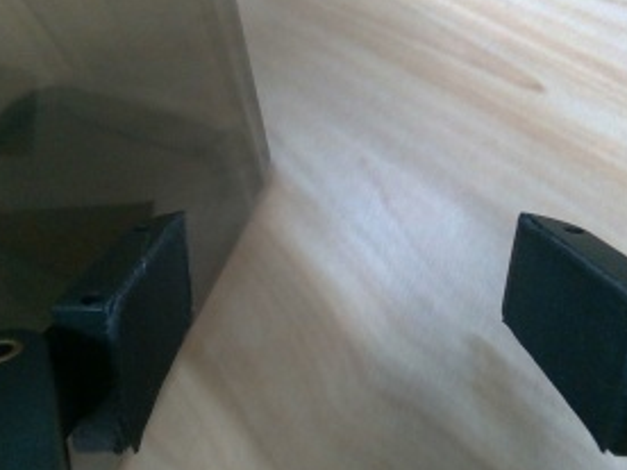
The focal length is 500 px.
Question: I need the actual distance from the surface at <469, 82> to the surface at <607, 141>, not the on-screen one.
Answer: 0.046 m

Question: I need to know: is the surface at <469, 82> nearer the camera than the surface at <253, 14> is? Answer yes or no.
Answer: Yes

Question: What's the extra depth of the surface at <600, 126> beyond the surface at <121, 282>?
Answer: 0.078 m

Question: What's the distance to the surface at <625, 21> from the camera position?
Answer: 0.167 m

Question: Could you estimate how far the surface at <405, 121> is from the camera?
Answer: 0.162 m

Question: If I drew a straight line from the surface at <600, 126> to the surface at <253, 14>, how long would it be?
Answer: 0.133 m

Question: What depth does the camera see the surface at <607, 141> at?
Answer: 0.147 m

